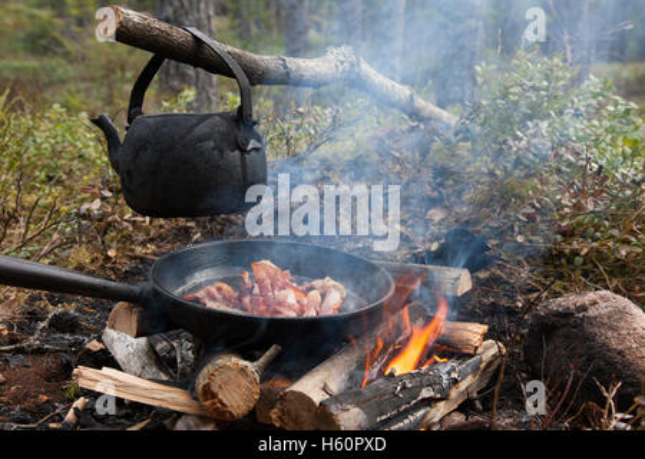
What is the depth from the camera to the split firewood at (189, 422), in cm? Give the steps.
Edges: (166, 423), (216, 423)
Real size across the view ≈ 5.8 cm
Size in the image = 216 − 166 = 50 px
Focal length ≈ 590 px
Distance from the camera = focal length × real size / size in the image = 590 × 5.8 / 50 = 68.4 cm
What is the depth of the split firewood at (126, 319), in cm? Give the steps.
Edges: (110, 311), (146, 325)
Real size across the view ≈ 5.0 cm
Size in the image = √((146 − 110)² + (325 − 311)²) = 39 px
Distance from the camera = focal length × real size / size in the image = 590 × 5.0 / 39 = 75.6 cm
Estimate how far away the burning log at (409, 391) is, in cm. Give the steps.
Edges: (315, 422), (503, 358)
Real size across the view ≈ 23.6 cm
Size in the image = √((503 − 315)² + (422 − 358)²) = 199 px
Distance from the camera = focal length × real size / size in the image = 590 × 23.6 / 199 = 70.0 cm
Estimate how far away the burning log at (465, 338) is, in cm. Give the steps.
Edges: (437, 339), (484, 339)
Real size across the view ≈ 6.6 cm
Size in the image = 484 − 437 = 47 px
Distance from the camera = focal length × real size / size in the image = 590 × 6.6 / 47 = 82.9 cm
